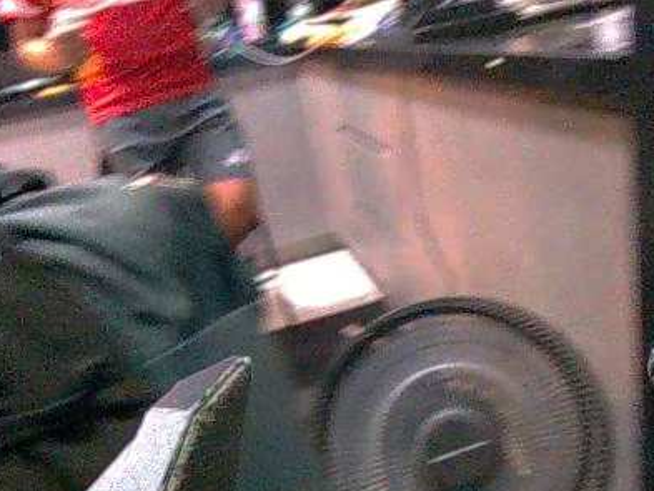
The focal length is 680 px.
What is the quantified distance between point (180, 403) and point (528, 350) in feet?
1.887

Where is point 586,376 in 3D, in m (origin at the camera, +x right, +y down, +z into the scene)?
(0.242, 0.122, 0.612)

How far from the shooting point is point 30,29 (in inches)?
58.28

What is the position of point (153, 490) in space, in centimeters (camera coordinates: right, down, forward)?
(-1.9, 2.8, 7.6)

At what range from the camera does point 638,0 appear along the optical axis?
0.466 metres

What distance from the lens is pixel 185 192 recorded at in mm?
277

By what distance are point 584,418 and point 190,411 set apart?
59.7 cm

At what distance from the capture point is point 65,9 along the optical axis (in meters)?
1.457

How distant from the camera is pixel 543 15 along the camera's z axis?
1.137 metres

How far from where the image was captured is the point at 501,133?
0.942 metres

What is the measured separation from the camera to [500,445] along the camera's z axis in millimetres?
620

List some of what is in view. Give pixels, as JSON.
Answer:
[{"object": "counter", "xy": [549, 72]}]

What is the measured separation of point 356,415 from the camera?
2.075 feet
